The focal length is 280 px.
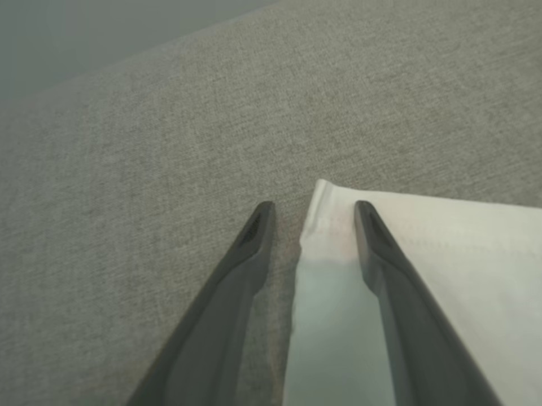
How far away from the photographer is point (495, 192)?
3.53 inches

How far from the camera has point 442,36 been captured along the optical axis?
0.119m

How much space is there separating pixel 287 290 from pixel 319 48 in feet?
0.388

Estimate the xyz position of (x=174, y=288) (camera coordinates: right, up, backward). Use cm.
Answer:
(-3.6, -3.2, -10.8)

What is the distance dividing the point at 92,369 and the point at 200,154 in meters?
0.092

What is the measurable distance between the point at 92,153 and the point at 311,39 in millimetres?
125

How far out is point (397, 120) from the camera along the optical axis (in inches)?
4.28

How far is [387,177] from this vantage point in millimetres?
102

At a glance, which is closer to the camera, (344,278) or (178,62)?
(344,278)

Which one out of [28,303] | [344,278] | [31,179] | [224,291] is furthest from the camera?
[31,179]

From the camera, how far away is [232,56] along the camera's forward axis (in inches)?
5.85

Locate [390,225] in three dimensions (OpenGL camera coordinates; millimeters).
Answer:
(44, -8, -97)

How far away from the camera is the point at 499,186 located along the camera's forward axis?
0.295ft

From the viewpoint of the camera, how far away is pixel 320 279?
0.098m

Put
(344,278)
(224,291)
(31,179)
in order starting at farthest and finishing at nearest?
(31,179)
(344,278)
(224,291)

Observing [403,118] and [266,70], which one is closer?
[403,118]

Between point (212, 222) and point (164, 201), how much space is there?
0.025 metres

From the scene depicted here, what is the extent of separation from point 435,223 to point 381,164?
30 mm

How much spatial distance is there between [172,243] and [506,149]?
0.136 meters

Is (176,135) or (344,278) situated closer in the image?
(344,278)

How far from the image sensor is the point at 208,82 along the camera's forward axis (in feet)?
0.474

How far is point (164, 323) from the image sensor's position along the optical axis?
0.344ft

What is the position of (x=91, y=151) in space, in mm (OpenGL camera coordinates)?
(-89, 26, -145)
